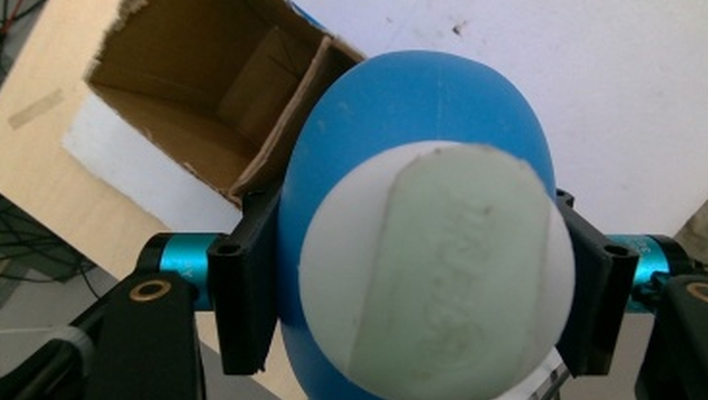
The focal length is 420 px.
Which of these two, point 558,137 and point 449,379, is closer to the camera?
point 449,379

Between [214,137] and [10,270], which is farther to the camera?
[10,270]

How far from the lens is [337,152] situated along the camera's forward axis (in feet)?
0.27

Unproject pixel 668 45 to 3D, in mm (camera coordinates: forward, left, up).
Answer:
(332, -257, 127)

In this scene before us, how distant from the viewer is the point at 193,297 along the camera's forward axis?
0.253ft

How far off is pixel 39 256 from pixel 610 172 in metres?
1.38

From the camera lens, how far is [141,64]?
25.0 cm

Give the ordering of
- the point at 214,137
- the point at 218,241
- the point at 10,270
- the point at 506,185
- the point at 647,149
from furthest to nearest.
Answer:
the point at 10,270 → the point at 647,149 → the point at 214,137 → the point at 218,241 → the point at 506,185

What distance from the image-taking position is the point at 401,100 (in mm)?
80

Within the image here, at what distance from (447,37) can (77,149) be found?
0.35 metres

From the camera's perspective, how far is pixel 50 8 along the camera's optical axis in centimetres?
39.9

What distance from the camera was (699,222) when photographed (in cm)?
46.4

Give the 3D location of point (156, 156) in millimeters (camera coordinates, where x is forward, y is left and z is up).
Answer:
(390, 182, 40)

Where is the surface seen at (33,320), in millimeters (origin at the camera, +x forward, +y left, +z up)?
(1213, 918, -345)

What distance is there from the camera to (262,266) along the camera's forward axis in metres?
0.09

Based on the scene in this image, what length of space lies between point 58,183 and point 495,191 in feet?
1.58

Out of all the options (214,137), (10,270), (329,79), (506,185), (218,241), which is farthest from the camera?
(10,270)

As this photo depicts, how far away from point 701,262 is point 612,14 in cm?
36.0

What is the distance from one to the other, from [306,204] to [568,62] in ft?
1.11

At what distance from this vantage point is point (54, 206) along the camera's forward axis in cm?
42.8

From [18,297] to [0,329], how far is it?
0.401 ft

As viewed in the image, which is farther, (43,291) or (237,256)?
(43,291)

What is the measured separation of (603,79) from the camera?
34.1 cm
